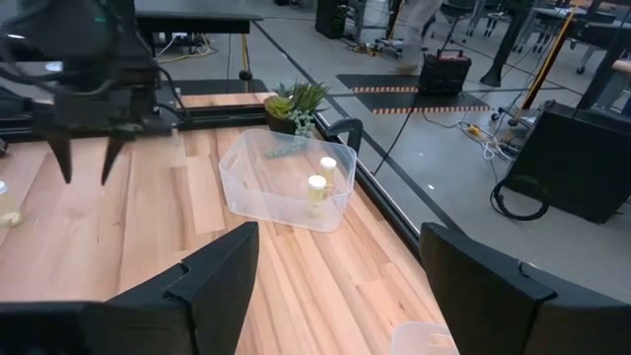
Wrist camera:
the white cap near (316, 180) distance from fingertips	14.7 inches
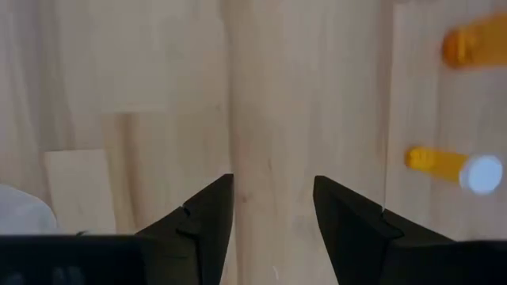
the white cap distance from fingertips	6.5 inches
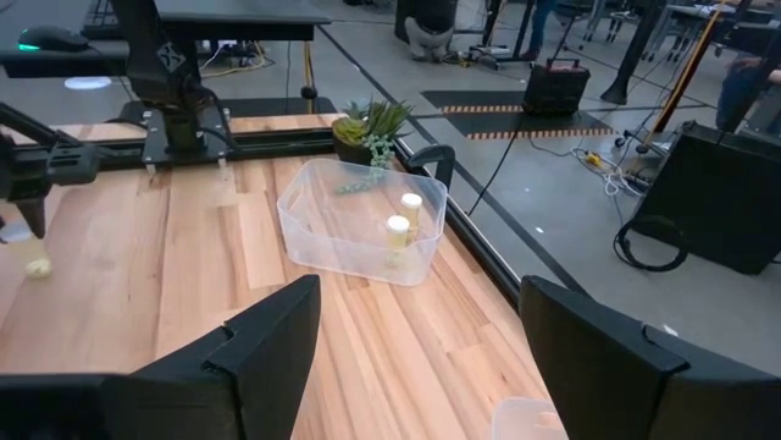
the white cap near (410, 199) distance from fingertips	16.5 inches
